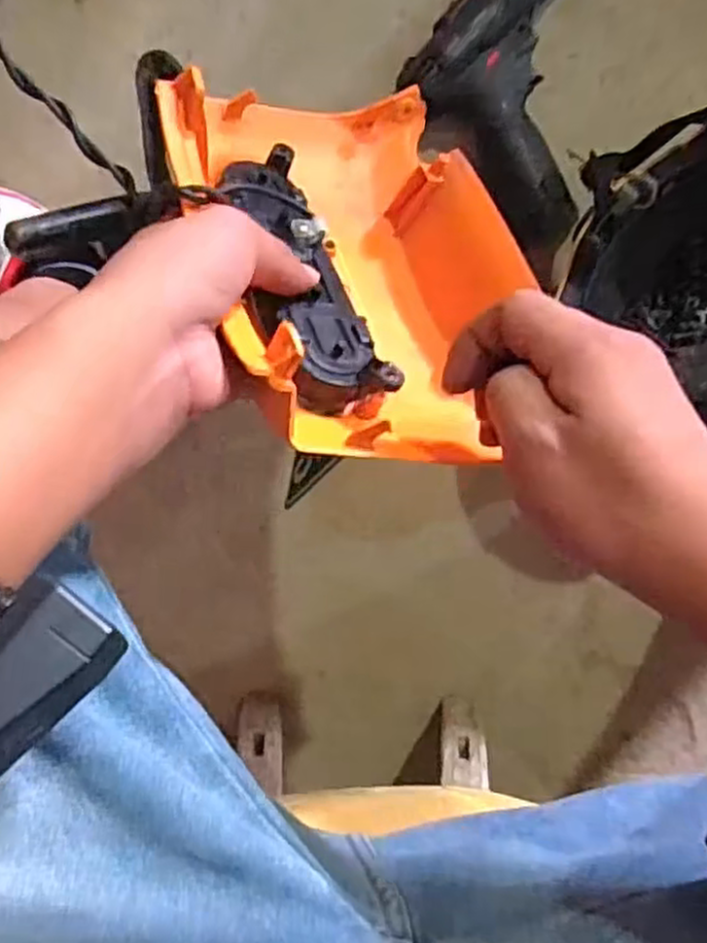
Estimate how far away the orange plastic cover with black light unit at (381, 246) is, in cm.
37.5
